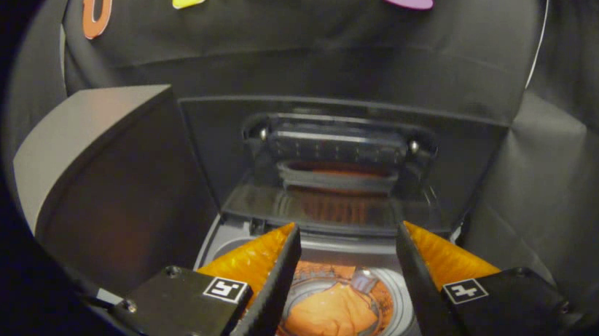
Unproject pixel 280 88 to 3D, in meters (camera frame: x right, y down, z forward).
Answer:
(-0.057, -0.240, 0.595)

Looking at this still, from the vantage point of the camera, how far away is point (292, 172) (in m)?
0.255

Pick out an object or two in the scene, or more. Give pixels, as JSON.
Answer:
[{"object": "orange garment", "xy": [331, 316]}, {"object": "dark grey box-like panel", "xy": [107, 177]}]

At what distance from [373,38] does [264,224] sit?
20.23 inches

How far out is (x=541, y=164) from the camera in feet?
1.037

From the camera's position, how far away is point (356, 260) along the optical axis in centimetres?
32.0

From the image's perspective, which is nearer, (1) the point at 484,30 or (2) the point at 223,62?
(1) the point at 484,30

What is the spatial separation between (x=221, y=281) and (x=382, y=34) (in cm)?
59.6

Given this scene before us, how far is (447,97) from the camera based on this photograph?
49.2 cm

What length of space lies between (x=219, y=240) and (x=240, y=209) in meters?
0.071

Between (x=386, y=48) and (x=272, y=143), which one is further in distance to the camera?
(x=386, y=48)

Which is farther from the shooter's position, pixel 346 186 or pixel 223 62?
pixel 223 62

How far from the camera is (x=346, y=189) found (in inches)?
9.97

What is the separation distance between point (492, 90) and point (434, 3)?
29.6 centimetres

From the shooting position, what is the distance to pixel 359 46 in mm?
478

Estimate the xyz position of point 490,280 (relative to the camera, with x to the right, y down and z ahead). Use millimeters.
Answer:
(67, 56, 58)

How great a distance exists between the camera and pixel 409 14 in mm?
391

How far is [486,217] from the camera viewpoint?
0.496 meters
